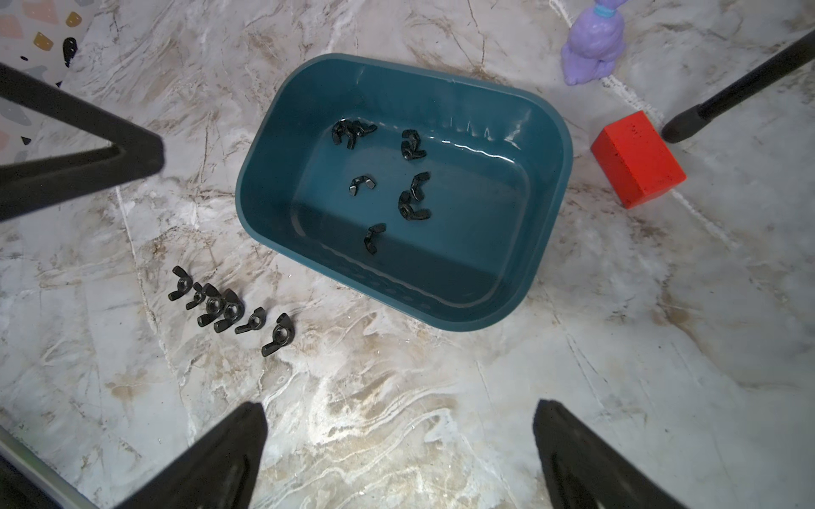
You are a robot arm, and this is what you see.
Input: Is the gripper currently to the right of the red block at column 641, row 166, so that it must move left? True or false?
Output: False
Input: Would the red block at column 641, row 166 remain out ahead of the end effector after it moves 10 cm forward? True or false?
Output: True
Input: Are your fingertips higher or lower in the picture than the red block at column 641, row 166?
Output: Lower
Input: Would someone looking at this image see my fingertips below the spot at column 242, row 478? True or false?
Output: False
